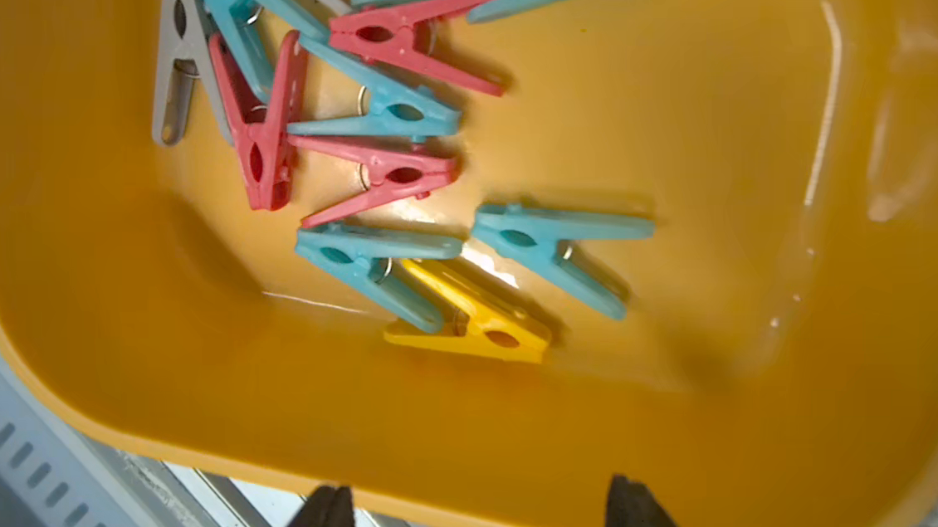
1. If the robot picked up the teal clothespin @ (353,251) and carried it over to the red clothespin @ (380,34), would it move up or down in the image? Return JSON.
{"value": "up"}
2. If the gripper's fingertips can travel only 4.6 centimetres, is the yellow clothespin @ (496,328) out of reach? Return JSON.
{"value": true}
3. Is the gripper's fingertip position past the teal clothespin @ (353,251) after moving 15 centimetres forward? Return JSON.
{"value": true}
4. Is the yellow clothespin @ (496,328) positioned on the right or on the left of the teal clothespin @ (353,251), as seen in the image? Return JSON.
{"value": "right"}
5. To line up with the red clothespin @ (380,34), should the gripper sidestep left or right? Return JSON.
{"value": "left"}
6. Would a 5 centimetres advance along the gripper axis leave the fingertips short of the level of the red clothespin @ (380,34)? Return JSON.
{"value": true}
